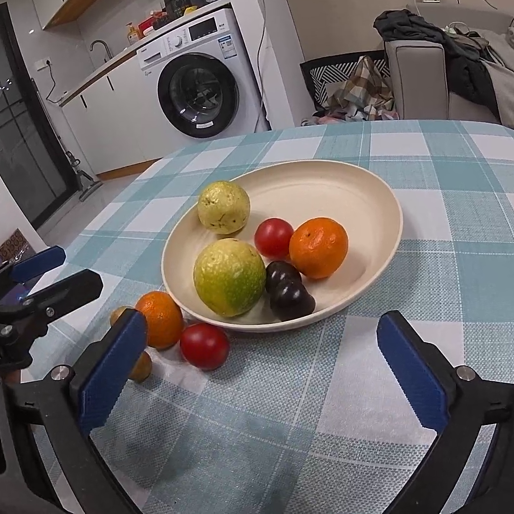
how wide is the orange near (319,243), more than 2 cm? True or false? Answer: True
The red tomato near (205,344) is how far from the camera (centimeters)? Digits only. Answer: 15.1
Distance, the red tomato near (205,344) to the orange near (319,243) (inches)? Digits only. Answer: 3.6
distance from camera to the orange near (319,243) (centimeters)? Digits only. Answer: 17.1
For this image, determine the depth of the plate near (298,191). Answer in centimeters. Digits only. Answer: 27.9
